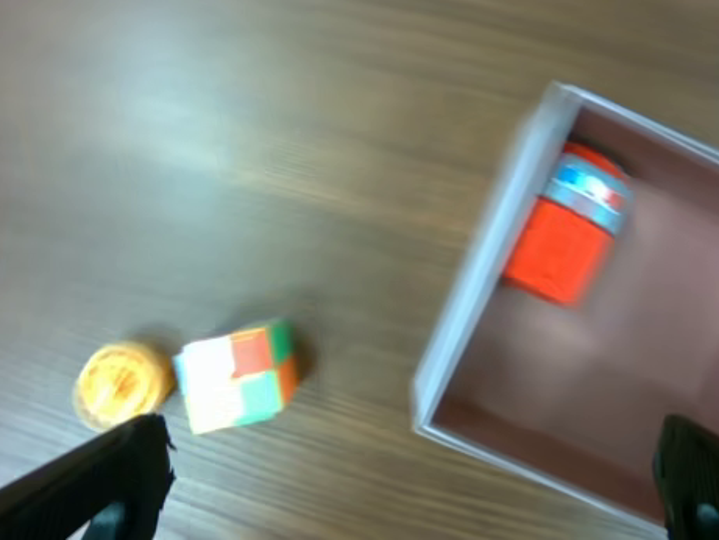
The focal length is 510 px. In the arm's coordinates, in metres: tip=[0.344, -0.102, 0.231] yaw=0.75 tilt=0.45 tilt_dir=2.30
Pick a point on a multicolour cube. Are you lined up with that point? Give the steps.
Multicolour cube: at (236, 369)
Going straight down, the gripper lands at: (409, 309)
Gap right in the picture ≈ -0.101 m
Gap up in the picture ≈ -0.032 m
Picture right, in the arm's axes = (cos(yaw), sin(yaw)) = (cos(0.75), sin(0.75)) = (0.732, 0.682)
Picture up, in the arm's axes = (-sin(yaw), cos(yaw)) = (-0.682, 0.732)
Move = gap right · picture right + gap up · picture up = -0.101 · (0.732, 0.682) + (-0.032) · (-0.682, 0.732) = (-0.052, -0.092) m
New position = tip + move = (0.344, -0.102) + (-0.052, -0.092) = (0.292, -0.194) m
Length of the move = √((-0.052)² + (-0.092)²) = 0.106 m
Lined up (within 0.02 m)? 0.106 ≥ 0.02, so no
